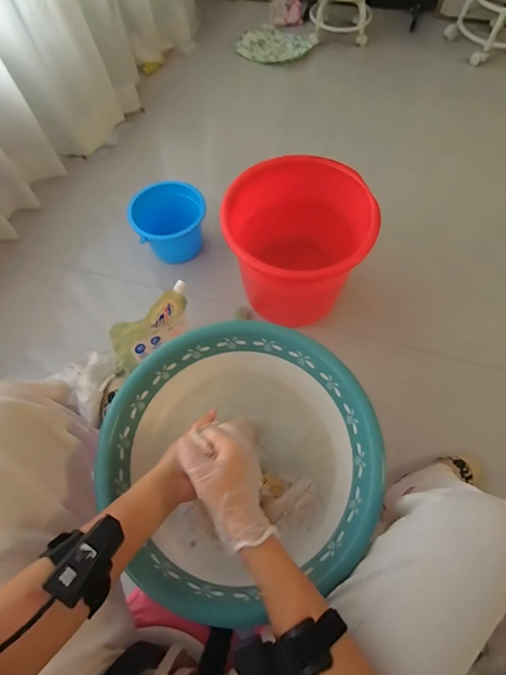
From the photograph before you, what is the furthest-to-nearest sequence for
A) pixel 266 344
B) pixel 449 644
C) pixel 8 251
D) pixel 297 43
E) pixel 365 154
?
pixel 365 154 > pixel 297 43 > pixel 8 251 > pixel 266 344 > pixel 449 644

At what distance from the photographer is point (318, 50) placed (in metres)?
1.586

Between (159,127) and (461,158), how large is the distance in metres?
1.395

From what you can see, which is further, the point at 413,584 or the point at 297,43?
the point at 297,43

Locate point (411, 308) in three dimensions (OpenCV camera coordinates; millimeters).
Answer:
(775, -140, 1809)

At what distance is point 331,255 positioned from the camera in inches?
37.78

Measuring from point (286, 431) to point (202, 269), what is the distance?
0.698 m

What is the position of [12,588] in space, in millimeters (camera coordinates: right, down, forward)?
(-214, 223, 329)

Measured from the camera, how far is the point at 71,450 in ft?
1.576

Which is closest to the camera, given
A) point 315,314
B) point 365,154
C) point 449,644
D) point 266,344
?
point 449,644

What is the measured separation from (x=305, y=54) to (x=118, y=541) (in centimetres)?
187.7

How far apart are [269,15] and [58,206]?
1.298 m

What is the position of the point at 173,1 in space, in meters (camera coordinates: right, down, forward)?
(-0.311, -1.310, 1.440)

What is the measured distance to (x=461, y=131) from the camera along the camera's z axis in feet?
5.526

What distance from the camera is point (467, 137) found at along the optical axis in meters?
1.686

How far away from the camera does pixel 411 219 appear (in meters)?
1.858

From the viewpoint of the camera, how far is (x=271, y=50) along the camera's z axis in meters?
1.555

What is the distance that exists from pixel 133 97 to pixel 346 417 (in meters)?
1.384

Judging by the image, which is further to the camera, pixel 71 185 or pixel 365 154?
pixel 365 154

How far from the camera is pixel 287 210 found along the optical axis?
0.908m

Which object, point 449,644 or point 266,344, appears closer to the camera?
point 449,644

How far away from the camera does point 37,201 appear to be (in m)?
1.169

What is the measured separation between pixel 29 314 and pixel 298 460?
921 mm
